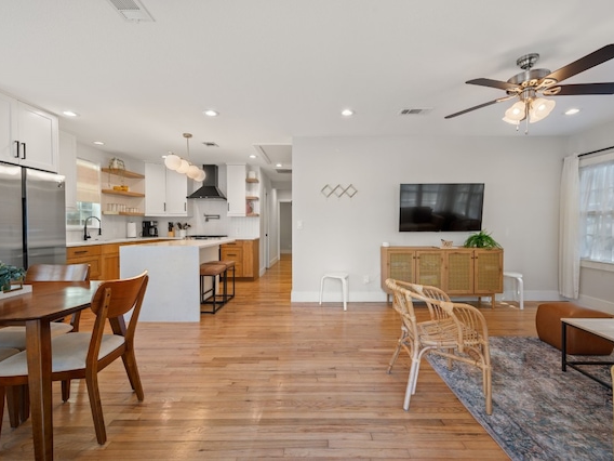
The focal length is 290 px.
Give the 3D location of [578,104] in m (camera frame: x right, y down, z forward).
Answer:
(3.05, -1.41, 3.16)

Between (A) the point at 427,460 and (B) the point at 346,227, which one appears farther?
(B) the point at 346,227

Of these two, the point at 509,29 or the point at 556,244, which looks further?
the point at 556,244

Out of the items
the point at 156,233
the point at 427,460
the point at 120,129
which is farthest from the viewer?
the point at 156,233

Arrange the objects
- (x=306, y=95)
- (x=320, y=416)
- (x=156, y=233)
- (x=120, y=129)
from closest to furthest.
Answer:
1. (x=320, y=416)
2. (x=306, y=95)
3. (x=120, y=129)
4. (x=156, y=233)

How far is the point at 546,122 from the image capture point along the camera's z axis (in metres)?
3.70

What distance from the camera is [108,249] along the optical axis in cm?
479

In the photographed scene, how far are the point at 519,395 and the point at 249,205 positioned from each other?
5682 mm

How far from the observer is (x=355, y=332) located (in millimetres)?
3117

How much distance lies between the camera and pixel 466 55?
7.24 ft

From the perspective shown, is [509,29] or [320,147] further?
[320,147]

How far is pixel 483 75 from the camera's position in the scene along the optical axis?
97.8 inches

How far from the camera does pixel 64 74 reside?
258 cm

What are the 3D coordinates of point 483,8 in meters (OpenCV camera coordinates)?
(1.08, -1.35, 1.73)

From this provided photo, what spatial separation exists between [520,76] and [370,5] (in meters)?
1.36

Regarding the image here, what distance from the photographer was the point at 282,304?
4261 mm

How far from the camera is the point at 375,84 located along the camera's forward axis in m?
2.71

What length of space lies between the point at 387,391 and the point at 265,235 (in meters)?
5.67

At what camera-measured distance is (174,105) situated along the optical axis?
321 centimetres

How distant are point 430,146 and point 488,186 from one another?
1.06 m

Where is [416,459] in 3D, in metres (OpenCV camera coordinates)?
(0.55, 1.13, 1.42)

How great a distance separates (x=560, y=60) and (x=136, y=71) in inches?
137

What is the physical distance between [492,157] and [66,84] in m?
5.29
